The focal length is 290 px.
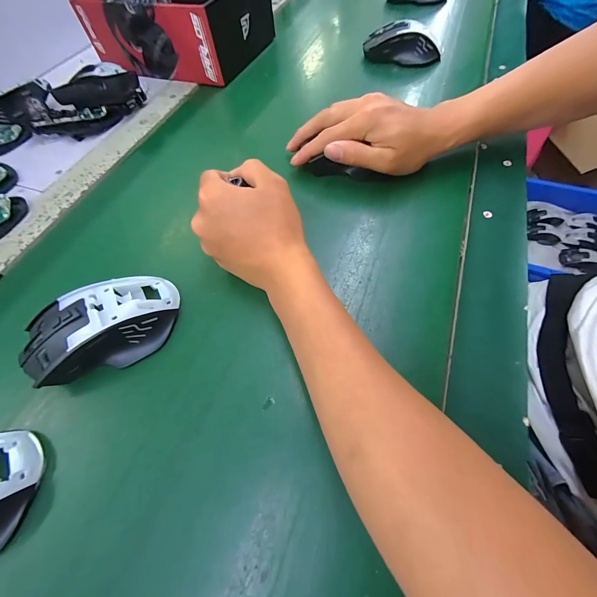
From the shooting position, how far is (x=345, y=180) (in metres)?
0.319

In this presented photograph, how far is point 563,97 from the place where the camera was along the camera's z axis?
0.274 m

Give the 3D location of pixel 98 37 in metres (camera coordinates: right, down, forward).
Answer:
(-0.308, -0.401, 0.448)

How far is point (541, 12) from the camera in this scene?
2.691ft

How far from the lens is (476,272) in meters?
0.261

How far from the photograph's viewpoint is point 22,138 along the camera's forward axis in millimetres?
399

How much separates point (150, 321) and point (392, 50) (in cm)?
50.1

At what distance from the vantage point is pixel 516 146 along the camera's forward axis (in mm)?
324

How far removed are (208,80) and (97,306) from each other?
39.7cm

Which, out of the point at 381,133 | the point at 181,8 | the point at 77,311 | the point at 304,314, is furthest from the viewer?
the point at 181,8

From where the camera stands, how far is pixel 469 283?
26.1 cm

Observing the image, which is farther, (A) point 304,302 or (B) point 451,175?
(B) point 451,175

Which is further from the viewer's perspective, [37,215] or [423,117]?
[37,215]

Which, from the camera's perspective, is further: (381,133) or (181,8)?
(181,8)

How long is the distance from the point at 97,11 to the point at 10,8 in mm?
597

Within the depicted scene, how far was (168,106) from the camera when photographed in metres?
0.419

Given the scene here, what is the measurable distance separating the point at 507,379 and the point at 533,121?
256 mm

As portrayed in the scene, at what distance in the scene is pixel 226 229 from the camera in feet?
0.695

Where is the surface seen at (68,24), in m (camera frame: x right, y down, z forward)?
(-0.630, -0.750, 0.800)

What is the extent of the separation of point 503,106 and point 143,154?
1.307 feet

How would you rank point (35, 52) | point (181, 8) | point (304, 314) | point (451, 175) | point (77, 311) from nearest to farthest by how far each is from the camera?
point (304, 314), point (77, 311), point (451, 175), point (181, 8), point (35, 52)

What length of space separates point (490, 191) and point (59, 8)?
114.1cm

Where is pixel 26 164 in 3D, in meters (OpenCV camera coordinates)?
(-0.350, -0.172, 0.375)
